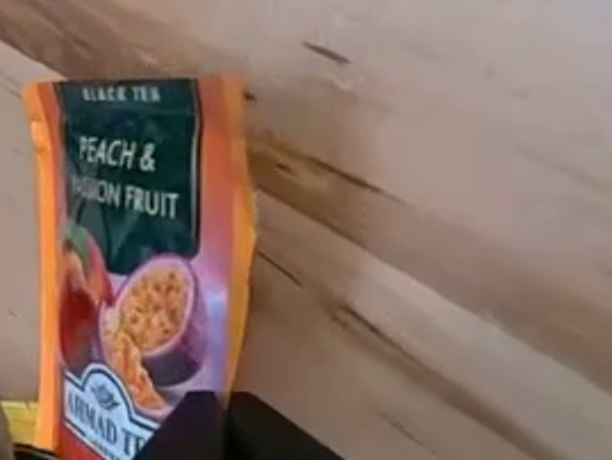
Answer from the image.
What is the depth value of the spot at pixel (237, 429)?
about 0.089 meters
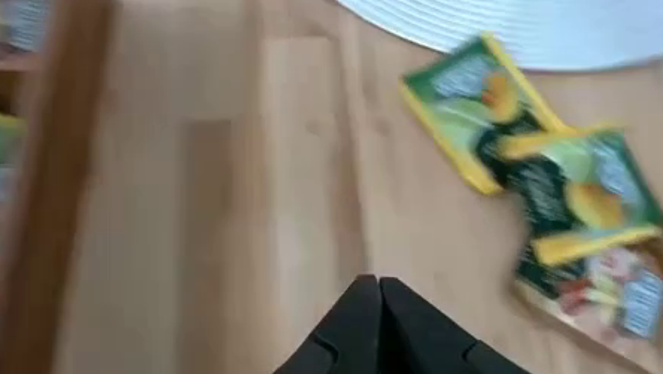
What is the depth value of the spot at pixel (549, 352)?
about 0.209 meters
